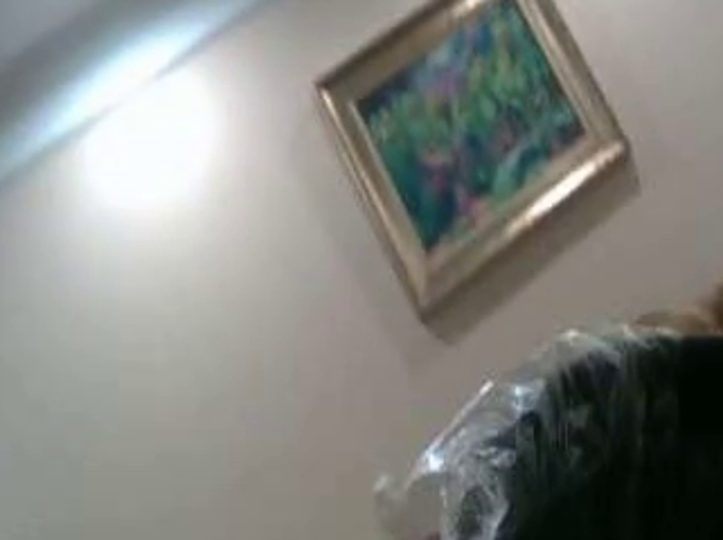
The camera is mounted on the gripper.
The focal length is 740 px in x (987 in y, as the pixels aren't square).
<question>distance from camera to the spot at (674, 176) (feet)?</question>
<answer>7.6 feet</answer>
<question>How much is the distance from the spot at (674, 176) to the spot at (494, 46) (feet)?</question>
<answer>2.2 feet</answer>
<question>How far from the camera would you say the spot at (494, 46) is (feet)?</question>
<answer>7.9 feet</answer>
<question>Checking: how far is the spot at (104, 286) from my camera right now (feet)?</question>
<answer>7.4 feet</answer>
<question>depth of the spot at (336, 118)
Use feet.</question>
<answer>7.7 feet</answer>
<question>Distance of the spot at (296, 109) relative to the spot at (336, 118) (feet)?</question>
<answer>0.5 feet</answer>
